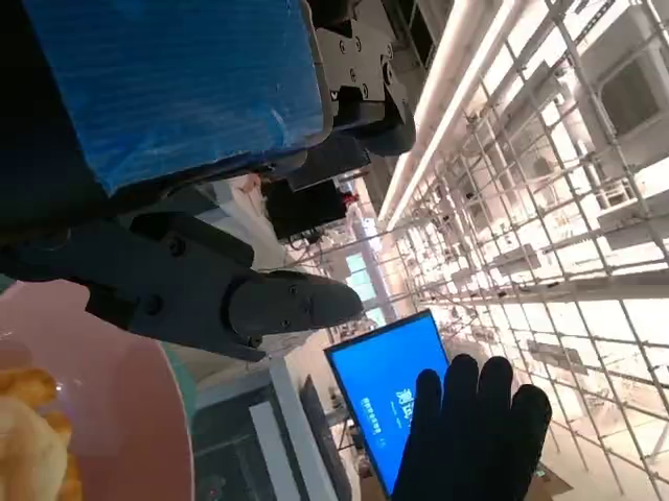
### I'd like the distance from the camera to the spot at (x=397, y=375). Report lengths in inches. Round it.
51 inches.

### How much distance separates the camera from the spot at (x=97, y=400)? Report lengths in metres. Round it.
0.31 metres.

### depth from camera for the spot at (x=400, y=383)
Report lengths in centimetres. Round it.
130 centimetres.

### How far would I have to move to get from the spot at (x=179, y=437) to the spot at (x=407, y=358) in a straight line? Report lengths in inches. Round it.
42 inches.

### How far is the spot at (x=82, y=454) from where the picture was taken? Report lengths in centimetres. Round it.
29 centimetres.

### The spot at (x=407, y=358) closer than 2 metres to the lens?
Yes.

